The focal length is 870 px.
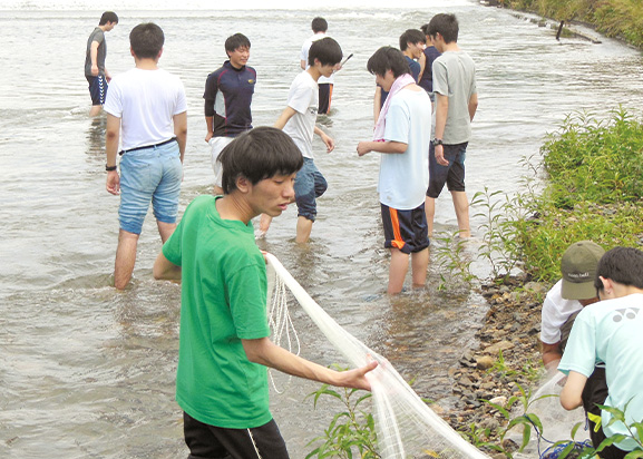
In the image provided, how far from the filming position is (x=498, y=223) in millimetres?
7579

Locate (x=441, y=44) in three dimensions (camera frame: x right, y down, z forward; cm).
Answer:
(102, -158, 741)

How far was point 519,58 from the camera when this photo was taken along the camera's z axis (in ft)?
73.6

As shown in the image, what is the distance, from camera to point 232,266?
2.85m

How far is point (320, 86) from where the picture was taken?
13.4m

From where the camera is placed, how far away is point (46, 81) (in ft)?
60.5

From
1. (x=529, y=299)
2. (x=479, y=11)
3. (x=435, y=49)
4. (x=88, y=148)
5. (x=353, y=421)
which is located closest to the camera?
(x=353, y=421)

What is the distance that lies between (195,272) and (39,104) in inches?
538

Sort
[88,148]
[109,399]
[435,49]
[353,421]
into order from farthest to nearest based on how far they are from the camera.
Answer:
[88,148]
[435,49]
[109,399]
[353,421]

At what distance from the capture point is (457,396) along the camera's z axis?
16.4 ft

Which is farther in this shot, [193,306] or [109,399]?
[109,399]

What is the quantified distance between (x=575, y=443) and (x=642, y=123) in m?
7.67

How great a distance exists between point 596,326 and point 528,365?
1.55 metres

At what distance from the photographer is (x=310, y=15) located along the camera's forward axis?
118 feet

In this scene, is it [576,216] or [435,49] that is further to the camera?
[435,49]

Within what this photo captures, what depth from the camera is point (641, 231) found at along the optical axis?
21.5 feet

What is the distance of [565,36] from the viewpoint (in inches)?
1088

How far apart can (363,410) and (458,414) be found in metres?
0.54

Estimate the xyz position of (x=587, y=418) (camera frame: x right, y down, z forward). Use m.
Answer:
(1.08, 0.77, 3.56)

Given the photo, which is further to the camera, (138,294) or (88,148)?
(88,148)

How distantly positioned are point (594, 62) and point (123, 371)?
18.1 m

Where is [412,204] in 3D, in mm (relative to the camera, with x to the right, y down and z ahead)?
(649, -178, 6199)

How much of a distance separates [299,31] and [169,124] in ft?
78.2
